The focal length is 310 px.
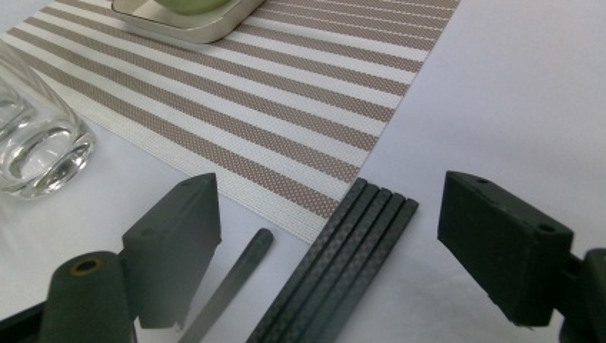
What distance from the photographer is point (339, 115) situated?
0.620 feet

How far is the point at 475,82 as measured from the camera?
0.601 feet

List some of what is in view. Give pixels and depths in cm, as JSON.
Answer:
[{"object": "striped placemat", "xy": [286, 100], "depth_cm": 20.5}]

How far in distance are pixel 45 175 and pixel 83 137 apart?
34 mm

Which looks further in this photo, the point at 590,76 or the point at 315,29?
the point at 315,29

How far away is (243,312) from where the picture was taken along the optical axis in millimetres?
136

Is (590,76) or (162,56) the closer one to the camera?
(590,76)

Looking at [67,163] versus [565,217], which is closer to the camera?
[565,217]

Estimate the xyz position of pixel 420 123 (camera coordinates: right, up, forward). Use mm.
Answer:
(67, 26, 174)

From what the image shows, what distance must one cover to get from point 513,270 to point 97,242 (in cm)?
19.3

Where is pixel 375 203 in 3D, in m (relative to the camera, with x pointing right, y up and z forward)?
(0.035, -0.016, 0.147)

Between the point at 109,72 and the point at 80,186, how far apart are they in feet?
0.396

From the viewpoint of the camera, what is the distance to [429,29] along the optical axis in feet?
0.715

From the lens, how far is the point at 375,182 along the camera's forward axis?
15.9 cm

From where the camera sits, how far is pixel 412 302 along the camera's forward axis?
126 mm

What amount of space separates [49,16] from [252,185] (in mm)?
379

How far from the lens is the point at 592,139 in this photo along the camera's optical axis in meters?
0.149

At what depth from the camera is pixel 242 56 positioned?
24.2 centimetres
